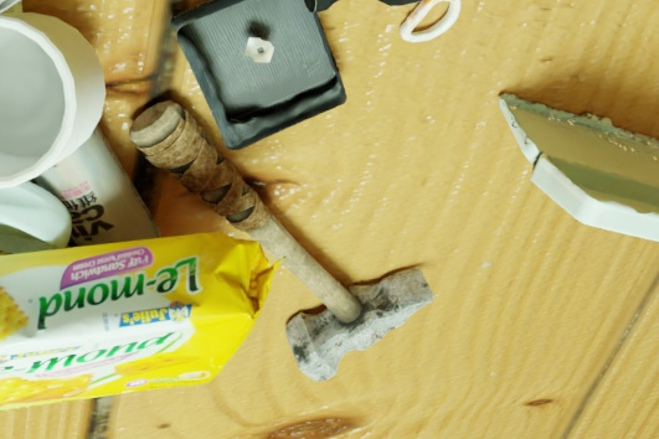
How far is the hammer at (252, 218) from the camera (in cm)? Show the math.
Opposite edges: (171, 100), (356, 351)
Real size across the line of sight ~ 22.8 cm
Size in pixels = sqrt((356 - 171)**2 + (351 - 100)**2) = 312 px
Focal length ~ 1140 px
Distance from the camera = focal length * real size / size in pixels = 1140 * 22.8 / 312 = 83.3 cm
